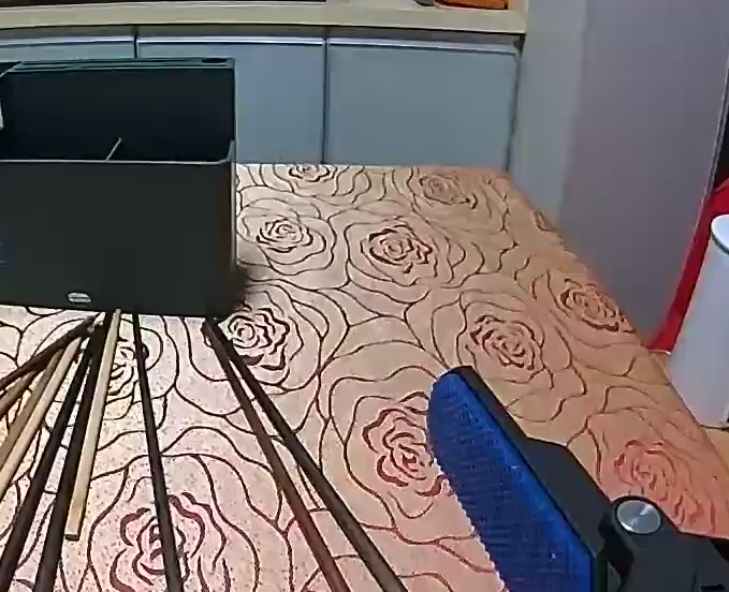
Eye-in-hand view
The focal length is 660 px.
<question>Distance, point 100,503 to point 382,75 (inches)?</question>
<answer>41.8</answer>
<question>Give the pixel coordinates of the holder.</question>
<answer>91,201</answer>
